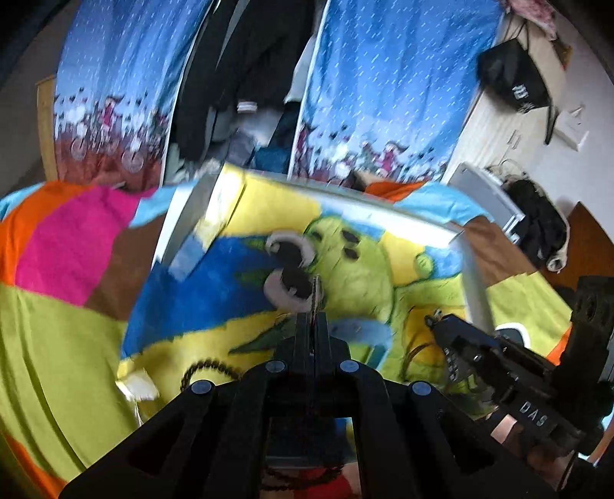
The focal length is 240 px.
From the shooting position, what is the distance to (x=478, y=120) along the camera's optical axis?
709 mm

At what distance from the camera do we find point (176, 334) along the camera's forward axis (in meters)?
0.15

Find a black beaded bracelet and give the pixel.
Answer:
(209, 365)

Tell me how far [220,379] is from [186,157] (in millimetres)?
823

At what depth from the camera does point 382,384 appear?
0.225 ft

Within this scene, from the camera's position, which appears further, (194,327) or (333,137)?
(333,137)

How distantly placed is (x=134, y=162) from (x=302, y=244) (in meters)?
0.77

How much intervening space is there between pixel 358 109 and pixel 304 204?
638 millimetres

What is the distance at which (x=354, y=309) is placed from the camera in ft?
0.70

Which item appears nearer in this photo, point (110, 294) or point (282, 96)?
point (110, 294)

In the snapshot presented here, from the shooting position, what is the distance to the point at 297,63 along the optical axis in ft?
2.08

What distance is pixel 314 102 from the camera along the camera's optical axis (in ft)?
2.02

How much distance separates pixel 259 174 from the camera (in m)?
0.23

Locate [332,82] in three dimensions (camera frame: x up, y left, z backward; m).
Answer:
(0.541, -0.075, -0.572)

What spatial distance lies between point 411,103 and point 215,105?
667 millimetres

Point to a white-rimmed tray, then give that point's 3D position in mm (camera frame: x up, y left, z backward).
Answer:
(414, 220), at (49, -136, -278)

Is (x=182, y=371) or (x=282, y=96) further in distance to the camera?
(x=282, y=96)

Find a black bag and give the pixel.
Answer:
(514, 76)

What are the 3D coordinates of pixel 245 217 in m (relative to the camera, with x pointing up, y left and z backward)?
(0.042, 0.064, -0.229)

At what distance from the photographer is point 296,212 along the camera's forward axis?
24.9 centimetres
